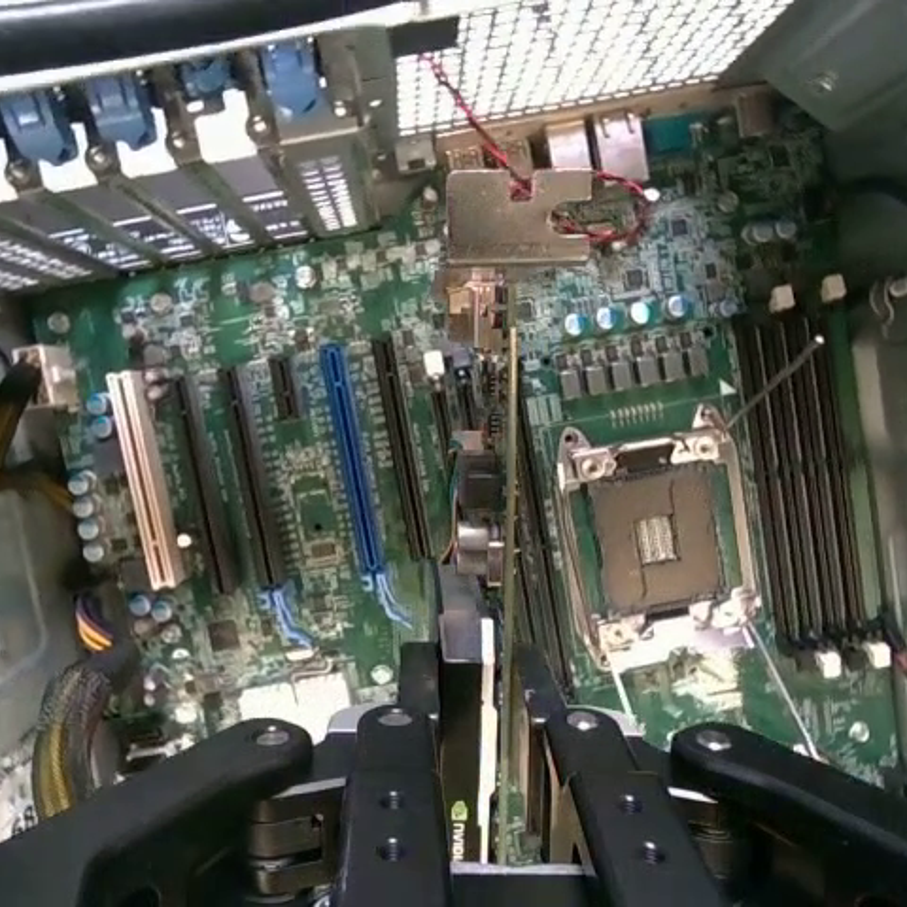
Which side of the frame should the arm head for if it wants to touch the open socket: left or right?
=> right
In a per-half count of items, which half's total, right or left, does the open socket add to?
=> right
